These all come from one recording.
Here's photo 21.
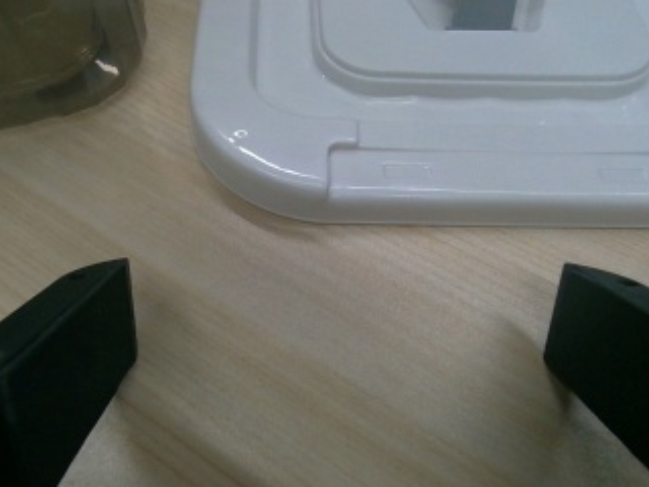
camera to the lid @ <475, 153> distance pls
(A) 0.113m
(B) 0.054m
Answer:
A
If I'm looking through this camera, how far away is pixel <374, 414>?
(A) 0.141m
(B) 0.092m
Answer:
B
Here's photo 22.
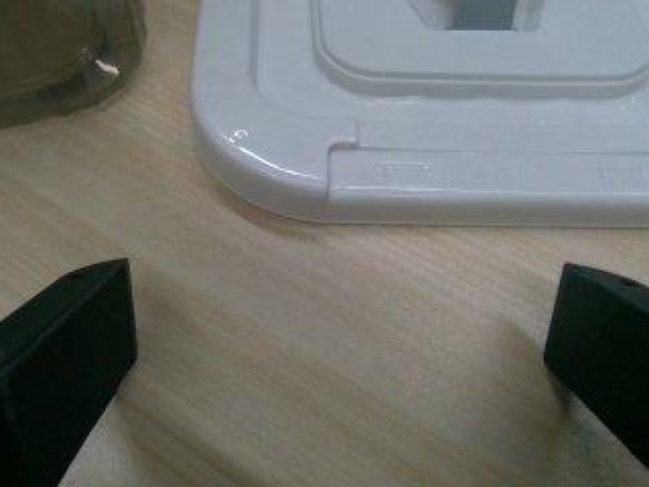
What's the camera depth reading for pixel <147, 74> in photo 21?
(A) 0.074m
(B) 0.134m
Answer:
B
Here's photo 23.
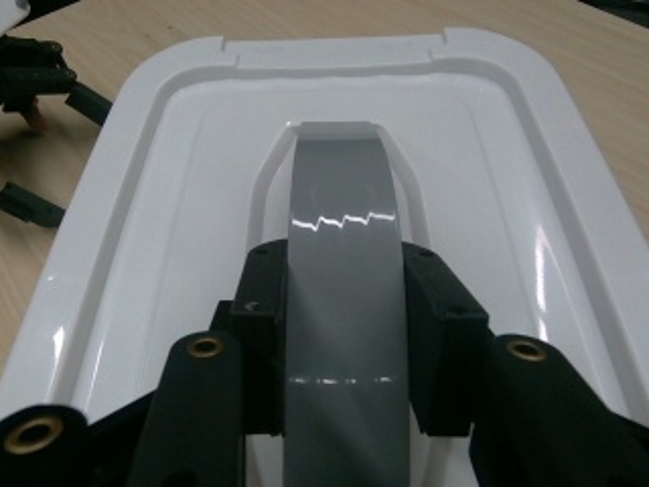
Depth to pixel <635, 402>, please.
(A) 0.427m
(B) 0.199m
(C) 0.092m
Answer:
C
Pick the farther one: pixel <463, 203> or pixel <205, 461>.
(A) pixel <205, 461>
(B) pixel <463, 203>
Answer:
B
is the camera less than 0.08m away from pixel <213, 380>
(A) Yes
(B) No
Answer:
A
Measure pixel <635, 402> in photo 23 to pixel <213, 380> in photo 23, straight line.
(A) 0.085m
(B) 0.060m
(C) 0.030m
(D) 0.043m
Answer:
A
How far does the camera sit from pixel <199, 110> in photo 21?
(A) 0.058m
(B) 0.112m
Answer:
B
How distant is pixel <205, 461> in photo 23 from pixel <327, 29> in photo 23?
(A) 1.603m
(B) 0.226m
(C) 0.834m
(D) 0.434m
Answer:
D
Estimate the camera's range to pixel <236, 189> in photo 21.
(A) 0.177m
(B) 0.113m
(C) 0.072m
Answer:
B
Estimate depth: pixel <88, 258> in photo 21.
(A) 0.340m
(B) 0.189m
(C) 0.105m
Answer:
C
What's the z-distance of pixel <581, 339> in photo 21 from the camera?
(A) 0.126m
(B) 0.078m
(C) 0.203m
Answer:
B
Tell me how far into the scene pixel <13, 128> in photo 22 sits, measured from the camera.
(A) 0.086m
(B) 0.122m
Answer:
B
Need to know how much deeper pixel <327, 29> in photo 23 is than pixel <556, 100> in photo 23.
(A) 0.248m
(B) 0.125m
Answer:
A
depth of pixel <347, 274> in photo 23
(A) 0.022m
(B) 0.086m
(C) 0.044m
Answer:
B
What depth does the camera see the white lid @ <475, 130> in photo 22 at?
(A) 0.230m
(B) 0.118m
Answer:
B
